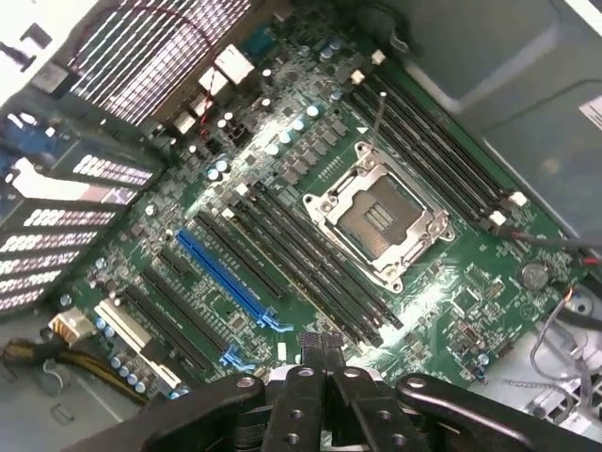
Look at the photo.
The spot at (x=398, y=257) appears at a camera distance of 279 millimeters.
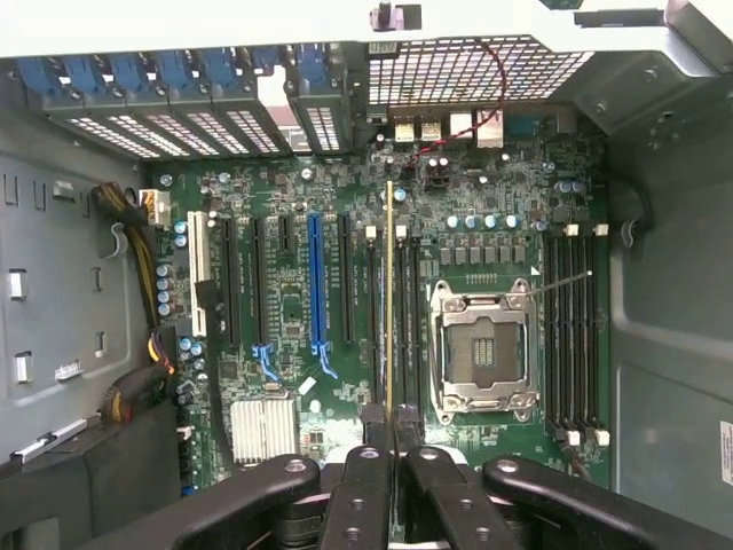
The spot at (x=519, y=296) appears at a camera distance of 316 millimeters.
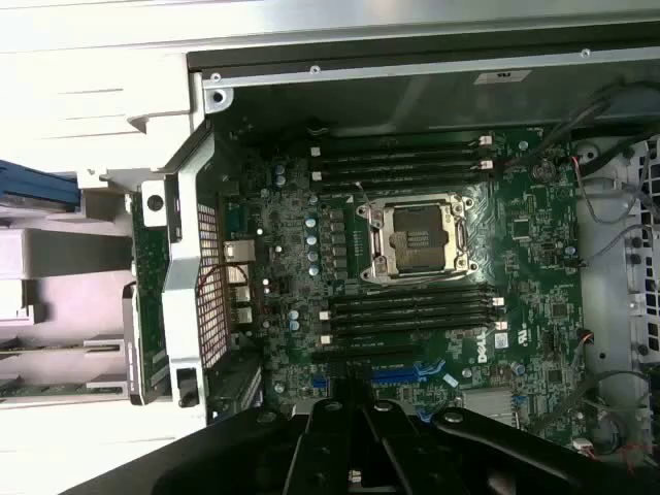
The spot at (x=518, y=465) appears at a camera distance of 85 millimeters.
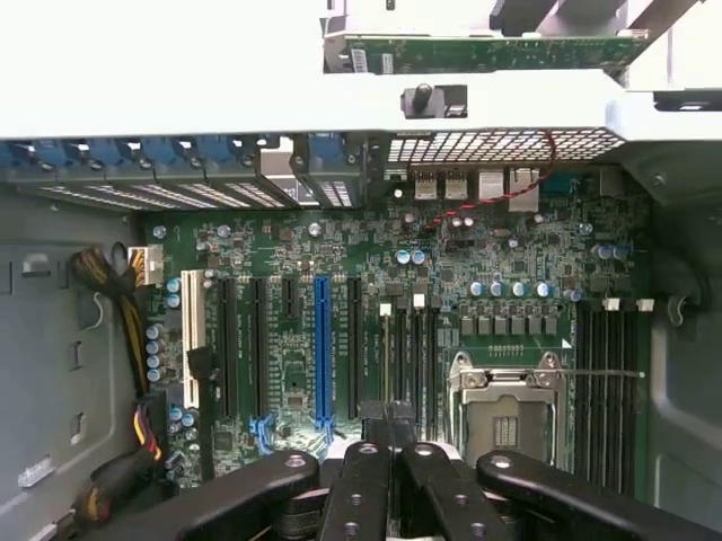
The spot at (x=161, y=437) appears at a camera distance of 276 millimeters.
